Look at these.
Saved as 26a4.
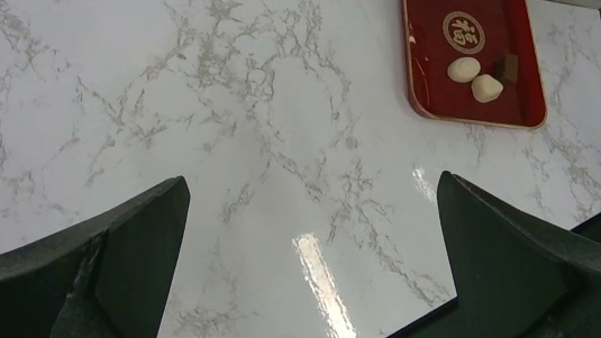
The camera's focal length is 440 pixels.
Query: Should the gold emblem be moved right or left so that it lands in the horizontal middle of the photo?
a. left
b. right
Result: a
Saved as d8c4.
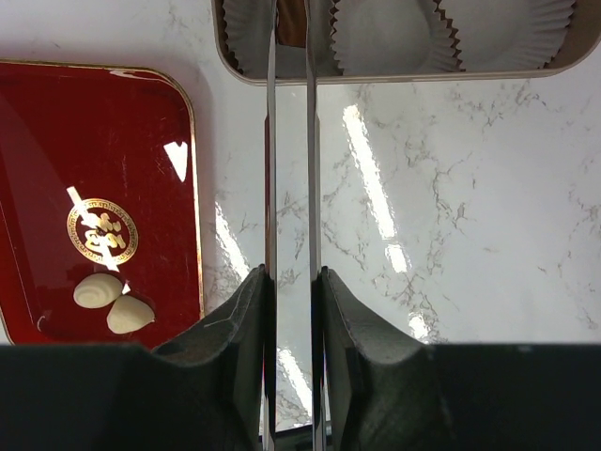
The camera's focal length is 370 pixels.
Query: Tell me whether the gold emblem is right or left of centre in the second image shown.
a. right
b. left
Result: b
